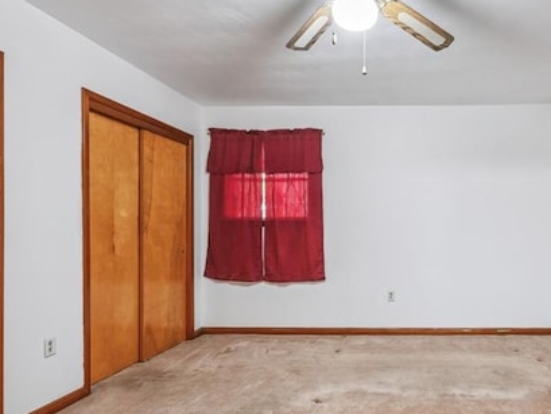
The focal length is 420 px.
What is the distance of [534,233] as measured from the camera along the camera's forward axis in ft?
13.1

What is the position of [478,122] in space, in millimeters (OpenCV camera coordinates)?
(2122, -882, 4165)

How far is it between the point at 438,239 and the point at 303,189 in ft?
4.90

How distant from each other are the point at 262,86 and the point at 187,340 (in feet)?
8.35

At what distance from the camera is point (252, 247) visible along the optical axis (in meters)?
4.38

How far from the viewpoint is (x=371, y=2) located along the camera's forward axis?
64.2 inches

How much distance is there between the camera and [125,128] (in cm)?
352

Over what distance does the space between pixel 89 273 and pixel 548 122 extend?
14.4 ft

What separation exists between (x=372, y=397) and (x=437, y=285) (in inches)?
73.6

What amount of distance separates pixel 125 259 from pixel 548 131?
4196mm

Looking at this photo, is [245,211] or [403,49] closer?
[403,49]

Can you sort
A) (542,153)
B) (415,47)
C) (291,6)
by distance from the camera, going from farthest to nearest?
1. (542,153)
2. (415,47)
3. (291,6)

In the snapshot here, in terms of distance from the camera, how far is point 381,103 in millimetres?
4214

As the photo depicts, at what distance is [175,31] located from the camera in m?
2.80

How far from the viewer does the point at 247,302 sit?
4.47 m

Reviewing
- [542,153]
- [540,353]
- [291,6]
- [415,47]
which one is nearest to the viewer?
[291,6]

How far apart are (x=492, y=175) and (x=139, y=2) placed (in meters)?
3.49

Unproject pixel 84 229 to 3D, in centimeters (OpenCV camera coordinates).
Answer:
(-125, 16, 294)

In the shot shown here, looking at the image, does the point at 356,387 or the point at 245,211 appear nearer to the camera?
the point at 356,387

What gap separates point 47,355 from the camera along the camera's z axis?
2618 mm

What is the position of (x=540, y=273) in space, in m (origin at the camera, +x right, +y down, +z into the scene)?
(2.72, 0.68, 3.97)

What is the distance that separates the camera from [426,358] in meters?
3.40

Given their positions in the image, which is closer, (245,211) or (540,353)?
(540,353)
